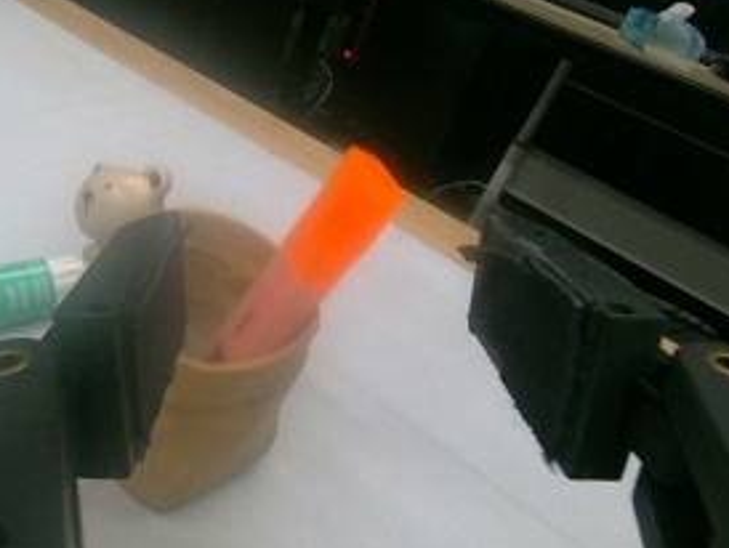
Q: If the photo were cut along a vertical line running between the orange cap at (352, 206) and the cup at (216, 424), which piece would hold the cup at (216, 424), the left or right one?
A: left
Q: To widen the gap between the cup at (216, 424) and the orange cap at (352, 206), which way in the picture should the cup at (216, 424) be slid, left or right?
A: left
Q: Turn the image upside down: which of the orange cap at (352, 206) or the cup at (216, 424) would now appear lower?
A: the orange cap
